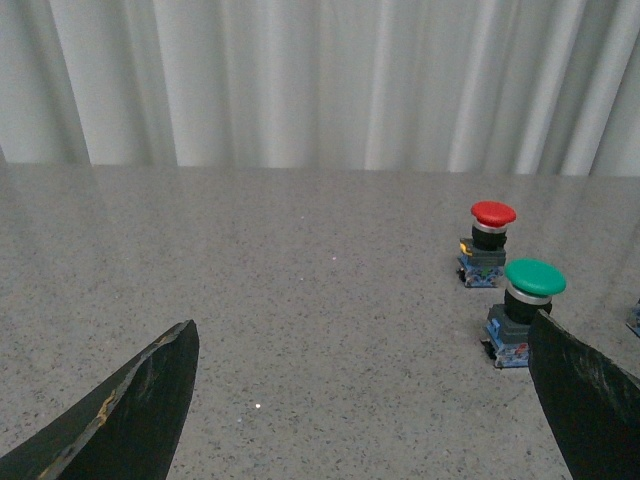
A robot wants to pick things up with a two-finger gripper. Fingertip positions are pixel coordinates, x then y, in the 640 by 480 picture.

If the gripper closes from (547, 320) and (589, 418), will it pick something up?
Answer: No

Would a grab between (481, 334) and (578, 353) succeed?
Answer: No

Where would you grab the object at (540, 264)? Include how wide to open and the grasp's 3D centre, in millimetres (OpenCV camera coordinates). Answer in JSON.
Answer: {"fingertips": [[479, 294], [571, 323]], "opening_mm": 60, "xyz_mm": [143, 44, 279]}

